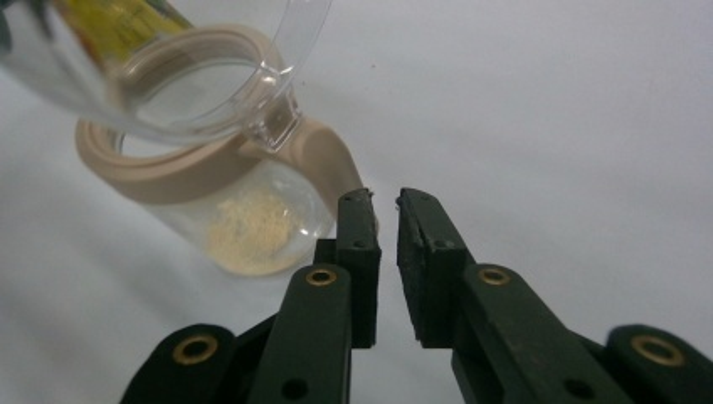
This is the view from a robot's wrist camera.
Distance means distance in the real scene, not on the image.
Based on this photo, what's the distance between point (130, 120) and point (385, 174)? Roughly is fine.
~5 in.
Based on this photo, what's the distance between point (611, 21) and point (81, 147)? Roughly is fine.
~12 in.
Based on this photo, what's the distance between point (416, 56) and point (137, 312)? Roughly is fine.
~9 in.
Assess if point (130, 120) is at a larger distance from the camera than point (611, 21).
No.
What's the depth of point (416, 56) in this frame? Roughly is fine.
~10 in.
